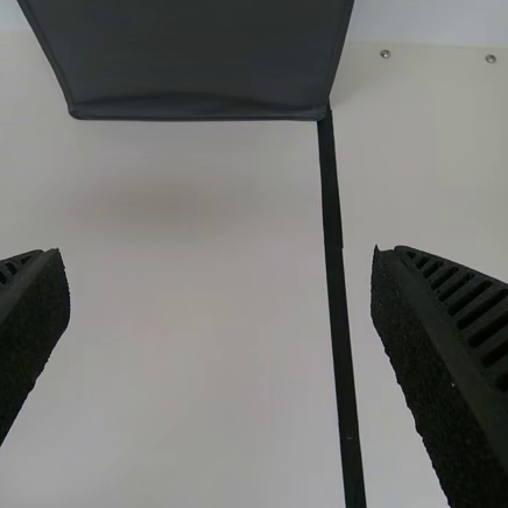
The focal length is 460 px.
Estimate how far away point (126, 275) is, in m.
0.448
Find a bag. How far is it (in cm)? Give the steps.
Position in the image: (183, 36)
Edges: (36, 36), (344, 36)
Size in the image = 344 - 36 = 308 px
Real size: about 29.0 cm
Distance = focal length * real size / size in the image = 460 * 29.0 / 308 = 43.3 cm
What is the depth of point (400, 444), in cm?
39.5
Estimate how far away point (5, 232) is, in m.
0.462
